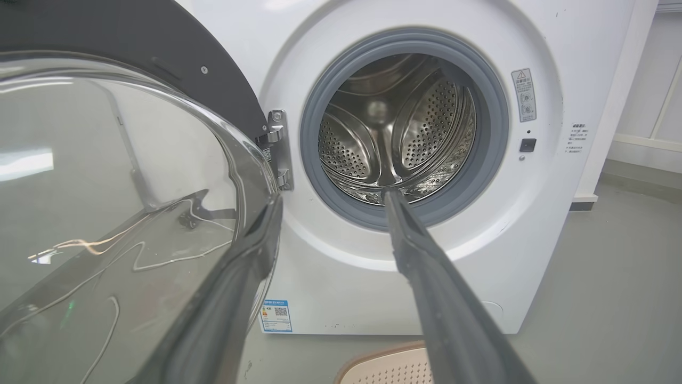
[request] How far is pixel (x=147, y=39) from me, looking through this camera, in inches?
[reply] about 8.8 inches
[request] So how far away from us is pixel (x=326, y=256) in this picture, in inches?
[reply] about 20.3 inches
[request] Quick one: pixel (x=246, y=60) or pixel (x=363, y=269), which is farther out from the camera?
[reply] pixel (x=363, y=269)
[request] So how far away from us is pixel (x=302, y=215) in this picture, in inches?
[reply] about 19.7 inches
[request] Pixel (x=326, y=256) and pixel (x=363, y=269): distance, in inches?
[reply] about 3.1 inches
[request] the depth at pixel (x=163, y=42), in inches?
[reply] about 9.2 inches
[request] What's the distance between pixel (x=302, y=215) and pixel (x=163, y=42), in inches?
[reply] about 13.3 inches
